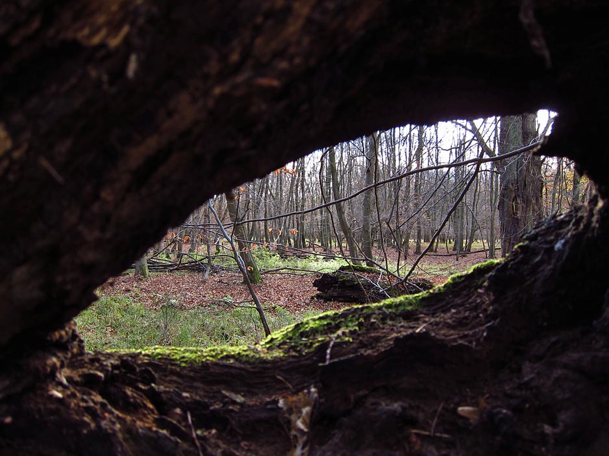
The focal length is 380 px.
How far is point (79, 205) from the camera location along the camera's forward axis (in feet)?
3.34

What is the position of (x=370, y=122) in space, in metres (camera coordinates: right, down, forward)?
(0.26, -0.42, 1.50)

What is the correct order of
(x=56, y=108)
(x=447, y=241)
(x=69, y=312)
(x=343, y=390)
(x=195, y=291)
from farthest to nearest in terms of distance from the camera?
(x=447, y=241) > (x=195, y=291) > (x=343, y=390) > (x=69, y=312) > (x=56, y=108)

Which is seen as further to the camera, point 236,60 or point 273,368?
point 273,368

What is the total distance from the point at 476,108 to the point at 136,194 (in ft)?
4.40

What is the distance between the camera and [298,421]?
157 cm

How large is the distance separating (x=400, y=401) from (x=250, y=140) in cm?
123

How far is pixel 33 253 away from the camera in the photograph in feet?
3.47

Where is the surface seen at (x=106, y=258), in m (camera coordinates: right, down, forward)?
(-0.62, 0.10, 1.18)

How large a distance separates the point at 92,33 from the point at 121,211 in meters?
0.45

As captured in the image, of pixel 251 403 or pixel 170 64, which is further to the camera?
pixel 251 403

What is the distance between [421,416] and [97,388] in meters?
1.34

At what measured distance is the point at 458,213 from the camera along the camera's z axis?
2798 centimetres

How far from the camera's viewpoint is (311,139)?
137 centimetres

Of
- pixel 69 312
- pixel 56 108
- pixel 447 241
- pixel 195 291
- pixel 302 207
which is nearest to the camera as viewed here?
pixel 56 108

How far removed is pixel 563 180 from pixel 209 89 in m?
7.94

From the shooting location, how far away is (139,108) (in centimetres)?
96

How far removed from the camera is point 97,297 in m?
1.51

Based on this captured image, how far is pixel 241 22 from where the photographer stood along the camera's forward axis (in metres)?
0.92

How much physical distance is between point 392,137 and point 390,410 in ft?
18.6

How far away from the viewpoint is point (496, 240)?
13912mm

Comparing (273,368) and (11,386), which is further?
(273,368)

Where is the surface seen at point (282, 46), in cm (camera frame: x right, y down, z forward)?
(-6, -47, 97)
